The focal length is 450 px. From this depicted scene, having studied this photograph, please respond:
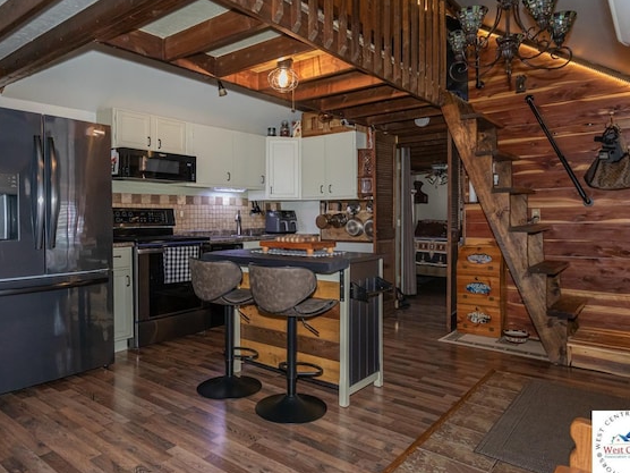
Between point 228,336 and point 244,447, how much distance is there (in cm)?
94

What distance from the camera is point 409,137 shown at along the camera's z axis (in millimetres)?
5911

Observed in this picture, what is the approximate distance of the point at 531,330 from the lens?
4509 mm

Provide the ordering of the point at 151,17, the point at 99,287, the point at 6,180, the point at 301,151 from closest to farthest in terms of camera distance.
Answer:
the point at 151,17 < the point at 6,180 < the point at 99,287 < the point at 301,151

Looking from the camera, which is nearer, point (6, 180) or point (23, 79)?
point (6, 180)

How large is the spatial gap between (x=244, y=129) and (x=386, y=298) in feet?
9.09

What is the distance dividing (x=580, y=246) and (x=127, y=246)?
4.15m

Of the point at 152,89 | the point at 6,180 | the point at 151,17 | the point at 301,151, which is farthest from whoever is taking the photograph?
the point at 301,151

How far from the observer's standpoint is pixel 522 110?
4494mm

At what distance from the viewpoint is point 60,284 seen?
323 centimetres

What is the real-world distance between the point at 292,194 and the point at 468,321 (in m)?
2.56

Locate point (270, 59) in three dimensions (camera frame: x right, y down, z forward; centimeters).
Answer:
(-31, -124, 316)

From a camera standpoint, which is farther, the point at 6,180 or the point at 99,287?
the point at 99,287

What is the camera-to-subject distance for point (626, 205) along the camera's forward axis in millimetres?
3970

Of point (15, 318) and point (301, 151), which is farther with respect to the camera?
point (301, 151)

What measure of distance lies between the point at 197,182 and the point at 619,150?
3981mm

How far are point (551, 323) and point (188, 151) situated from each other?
386 cm

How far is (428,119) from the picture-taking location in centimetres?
497

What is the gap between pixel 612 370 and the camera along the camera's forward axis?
139 inches

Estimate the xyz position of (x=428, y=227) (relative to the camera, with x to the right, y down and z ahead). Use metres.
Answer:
(2.30, -0.18, 9.20)

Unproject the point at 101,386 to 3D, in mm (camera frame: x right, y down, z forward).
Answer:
(-1546, 1082, 3218)

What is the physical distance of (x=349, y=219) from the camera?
5749 mm

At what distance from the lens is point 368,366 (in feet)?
10.3
